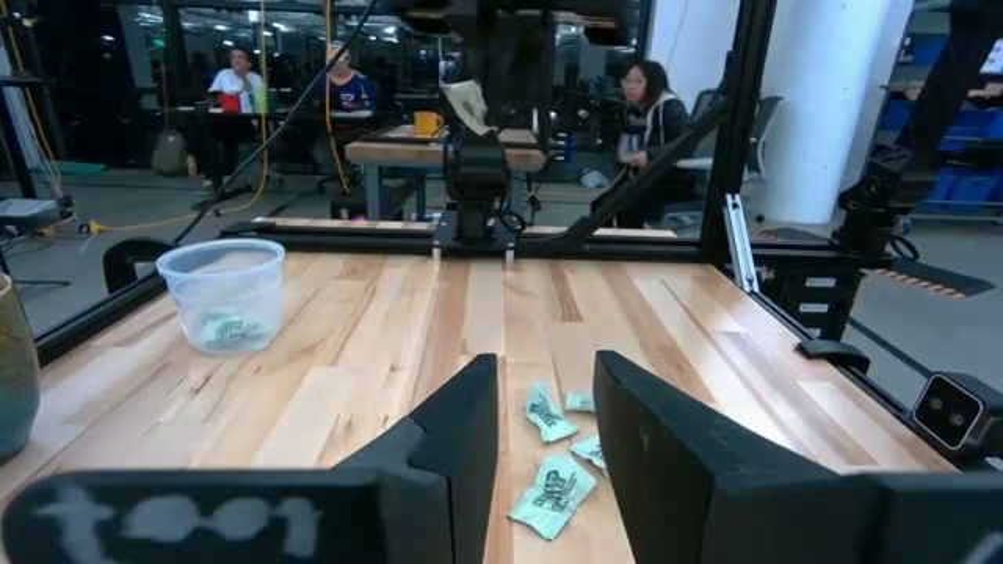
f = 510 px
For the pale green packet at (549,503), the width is 0.03 m.
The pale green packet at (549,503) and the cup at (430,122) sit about 2.19 m from each other.
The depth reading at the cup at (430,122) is 2.29 m.
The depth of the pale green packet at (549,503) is 0.31 m.
